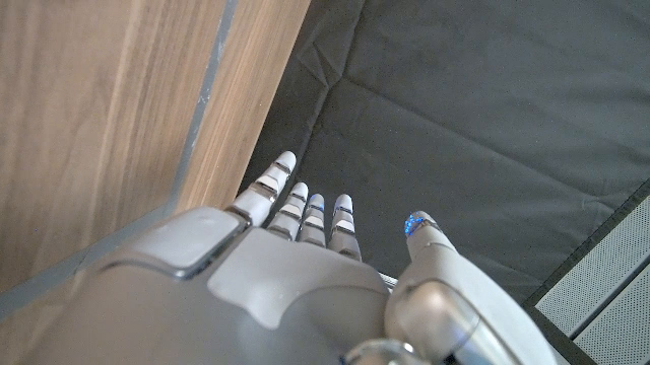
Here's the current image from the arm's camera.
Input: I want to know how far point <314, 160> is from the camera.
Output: 0.516 metres.
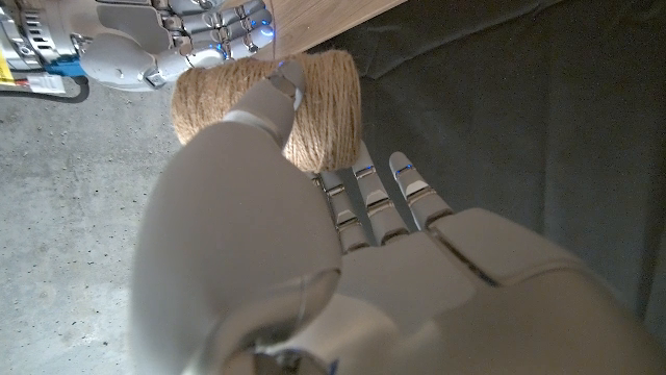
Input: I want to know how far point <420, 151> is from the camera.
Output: 0.442 metres.
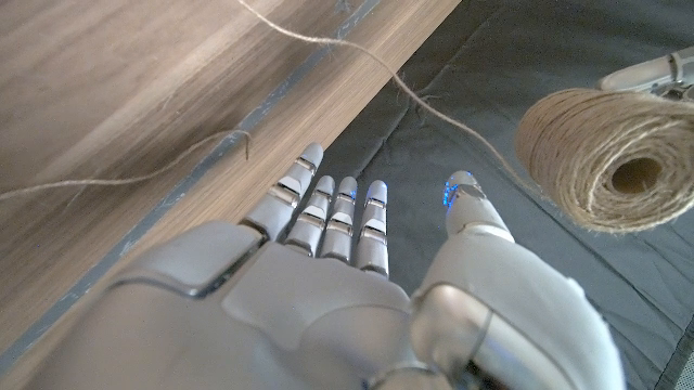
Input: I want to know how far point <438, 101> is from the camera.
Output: 0.538 metres.
